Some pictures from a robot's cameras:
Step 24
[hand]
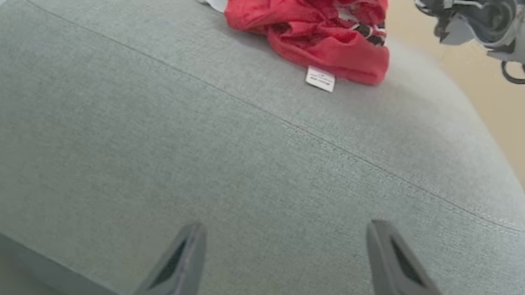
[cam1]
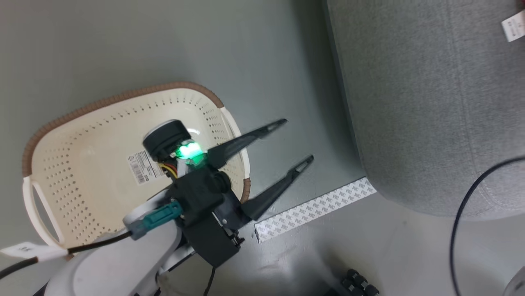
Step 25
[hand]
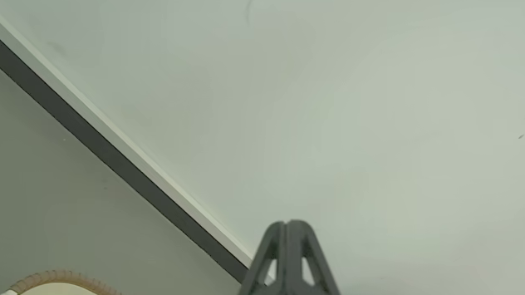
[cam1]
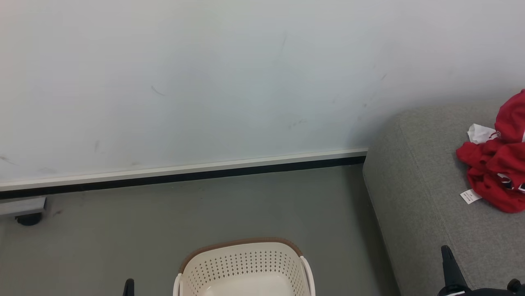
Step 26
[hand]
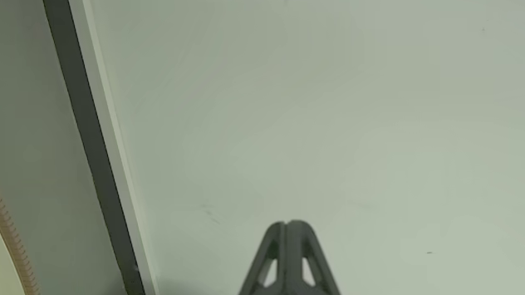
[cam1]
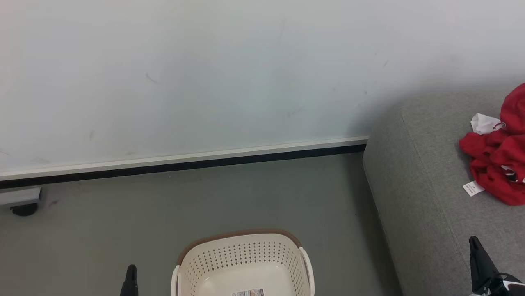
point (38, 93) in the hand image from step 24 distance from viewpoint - 34.6 cm
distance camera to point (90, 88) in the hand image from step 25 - 64.0 cm
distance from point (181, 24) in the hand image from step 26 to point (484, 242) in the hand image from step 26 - 42.0 cm
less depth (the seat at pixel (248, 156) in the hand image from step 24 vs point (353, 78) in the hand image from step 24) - The seat at pixel (248, 156) in the hand image from step 24
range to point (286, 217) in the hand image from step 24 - 31.0 cm
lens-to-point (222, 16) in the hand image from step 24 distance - 43.1 cm
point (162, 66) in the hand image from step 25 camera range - 61.3 cm
